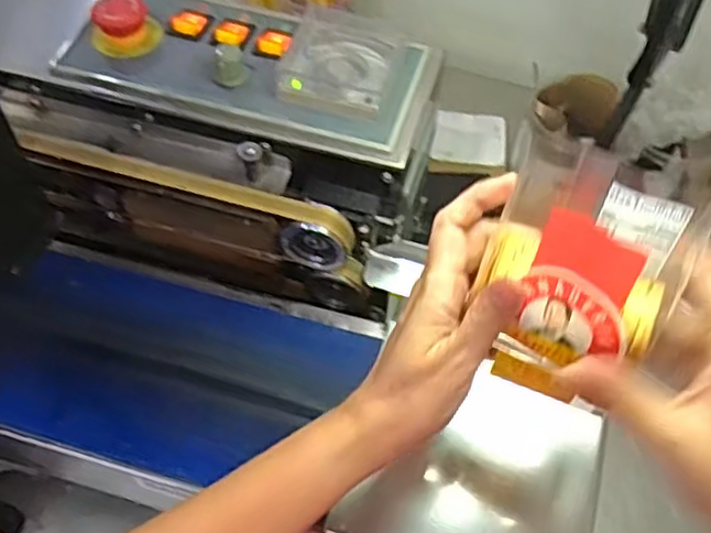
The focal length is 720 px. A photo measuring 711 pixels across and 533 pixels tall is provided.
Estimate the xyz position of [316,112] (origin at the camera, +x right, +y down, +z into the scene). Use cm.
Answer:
(-2.6, -10.2, 48.4)

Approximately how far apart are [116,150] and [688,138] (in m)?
0.544

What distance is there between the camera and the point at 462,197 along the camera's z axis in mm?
367

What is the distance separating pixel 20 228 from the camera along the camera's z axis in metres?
0.438

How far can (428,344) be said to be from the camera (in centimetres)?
34.7

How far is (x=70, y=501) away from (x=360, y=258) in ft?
1.040

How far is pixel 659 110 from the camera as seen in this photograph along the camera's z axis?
708 millimetres

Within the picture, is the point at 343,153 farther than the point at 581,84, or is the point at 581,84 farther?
the point at 581,84

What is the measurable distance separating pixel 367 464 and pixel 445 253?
4.38 inches

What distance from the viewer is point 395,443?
13.70 inches

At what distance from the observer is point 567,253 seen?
0.315 meters

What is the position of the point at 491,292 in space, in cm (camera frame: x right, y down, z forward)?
(6.3, 1.2, 33.3)

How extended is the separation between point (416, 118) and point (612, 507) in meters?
0.357

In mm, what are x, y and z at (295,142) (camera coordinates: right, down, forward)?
(-41, -84, 497)

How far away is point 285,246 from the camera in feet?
1.656

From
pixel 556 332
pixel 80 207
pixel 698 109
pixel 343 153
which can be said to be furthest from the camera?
pixel 698 109

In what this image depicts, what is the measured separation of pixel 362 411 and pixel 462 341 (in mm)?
61

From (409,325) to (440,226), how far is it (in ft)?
0.175

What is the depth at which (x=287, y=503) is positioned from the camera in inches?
13.51

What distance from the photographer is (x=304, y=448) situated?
35.5 cm

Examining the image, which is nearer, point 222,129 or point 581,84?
point 222,129

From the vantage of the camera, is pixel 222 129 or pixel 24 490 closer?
pixel 222 129

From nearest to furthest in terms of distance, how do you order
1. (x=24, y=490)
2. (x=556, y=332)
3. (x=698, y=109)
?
(x=556, y=332)
(x=24, y=490)
(x=698, y=109)
